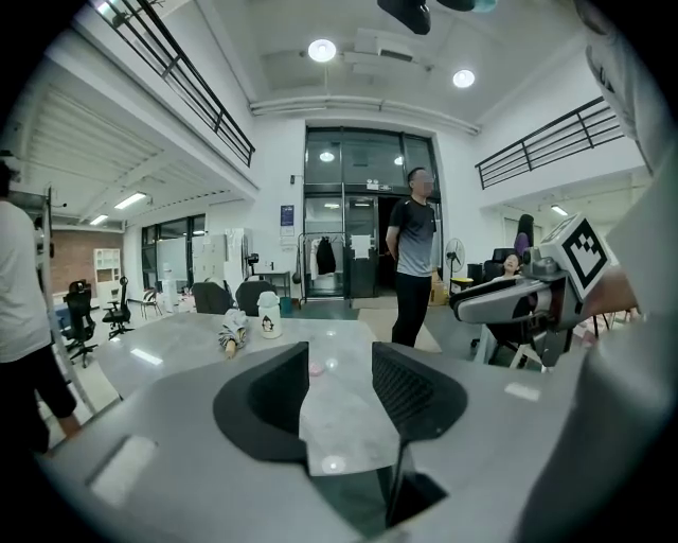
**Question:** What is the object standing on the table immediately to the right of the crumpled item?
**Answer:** It is a white bottle with a dark printed design.

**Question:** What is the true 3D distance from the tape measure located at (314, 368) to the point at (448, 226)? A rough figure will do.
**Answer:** 14 ft

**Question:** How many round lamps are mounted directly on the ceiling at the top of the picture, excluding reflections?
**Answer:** Two round lamps.

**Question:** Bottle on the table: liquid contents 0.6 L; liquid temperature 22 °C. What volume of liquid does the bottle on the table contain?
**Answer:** The bottle on the table contains 0.6 L of liquid.

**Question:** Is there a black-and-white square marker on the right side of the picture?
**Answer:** Yes, a black-and-white square marker is visible on the right side.

